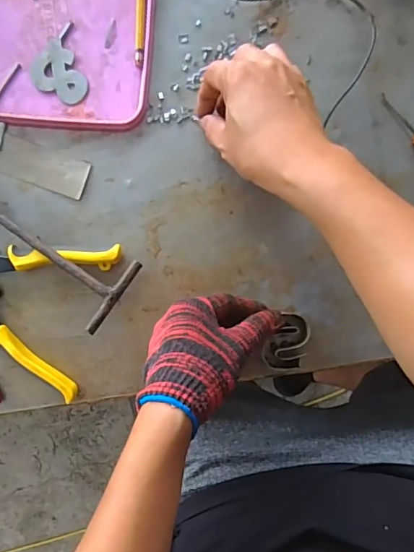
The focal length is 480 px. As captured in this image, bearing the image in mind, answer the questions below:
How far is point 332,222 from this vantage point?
1.173 feet

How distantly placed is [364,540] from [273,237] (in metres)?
0.287

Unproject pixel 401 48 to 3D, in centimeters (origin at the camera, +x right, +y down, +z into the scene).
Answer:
(17.5, -20.3, 49.7)

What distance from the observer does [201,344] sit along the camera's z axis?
0.371 meters

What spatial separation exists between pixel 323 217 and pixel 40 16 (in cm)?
32.8

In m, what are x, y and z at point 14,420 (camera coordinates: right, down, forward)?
(-0.511, 0.381, 1.192)

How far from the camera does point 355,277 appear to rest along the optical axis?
0.360 meters

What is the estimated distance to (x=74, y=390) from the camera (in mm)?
454

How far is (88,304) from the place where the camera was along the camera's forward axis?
0.474 m

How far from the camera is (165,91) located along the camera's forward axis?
0.483 m

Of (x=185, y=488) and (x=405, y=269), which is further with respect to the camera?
(x=185, y=488)

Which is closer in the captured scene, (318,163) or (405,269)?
(405,269)

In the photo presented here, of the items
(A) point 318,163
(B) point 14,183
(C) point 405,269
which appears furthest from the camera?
(B) point 14,183

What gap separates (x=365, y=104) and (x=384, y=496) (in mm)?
363

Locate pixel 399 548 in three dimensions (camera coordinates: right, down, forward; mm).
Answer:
(163, 231, 391)

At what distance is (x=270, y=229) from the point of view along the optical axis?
19.13 inches

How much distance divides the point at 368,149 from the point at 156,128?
20.3cm

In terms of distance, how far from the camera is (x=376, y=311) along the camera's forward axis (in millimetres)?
351

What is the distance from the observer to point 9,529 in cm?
118.6

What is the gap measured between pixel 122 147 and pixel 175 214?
81mm

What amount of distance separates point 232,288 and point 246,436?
6.46 inches

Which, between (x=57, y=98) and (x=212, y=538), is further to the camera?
(x=57, y=98)

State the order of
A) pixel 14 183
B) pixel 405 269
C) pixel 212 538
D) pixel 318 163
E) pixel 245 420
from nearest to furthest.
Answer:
pixel 405 269, pixel 318 163, pixel 212 538, pixel 14 183, pixel 245 420
